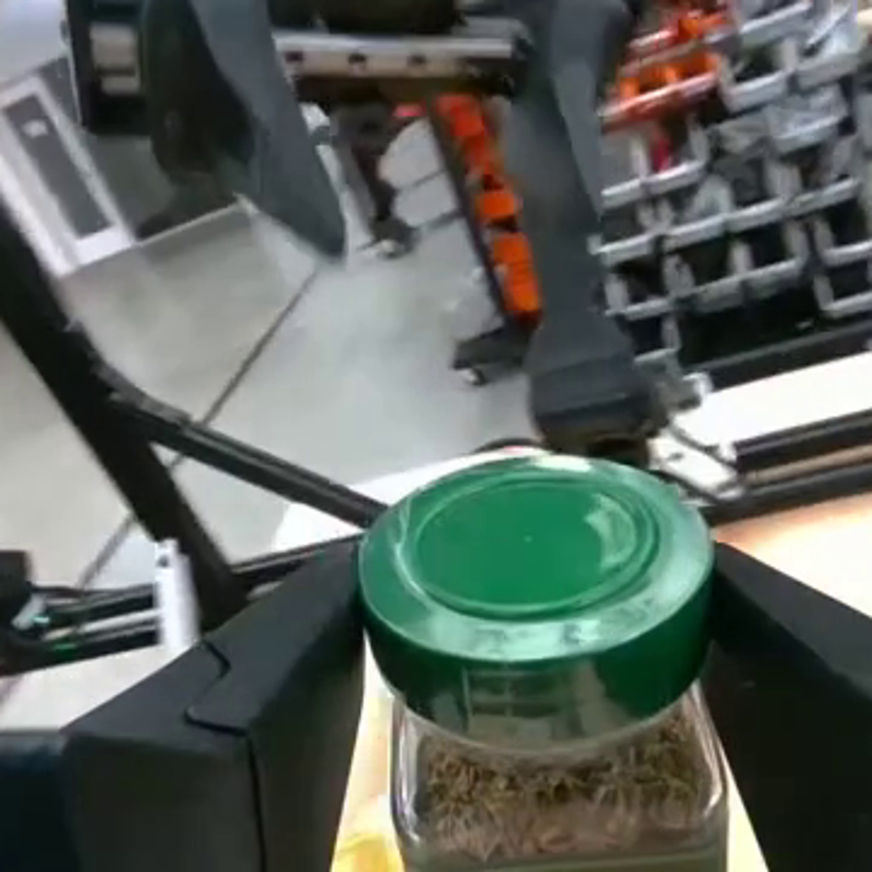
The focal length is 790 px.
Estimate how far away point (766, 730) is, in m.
0.083
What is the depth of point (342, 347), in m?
3.563
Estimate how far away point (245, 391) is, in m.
3.542
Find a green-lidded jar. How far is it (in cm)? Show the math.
Location: (534, 568)
Opposite edges: (383, 677), (703, 658)
Apparent size = sqrt((703 - 383)**2 + (677 - 658)**2) = 321 px
Physical size ~ 3.6 cm
Distance = focal length * physical size / apparent size = 790 * 3.6 / 321 = 8.9 cm
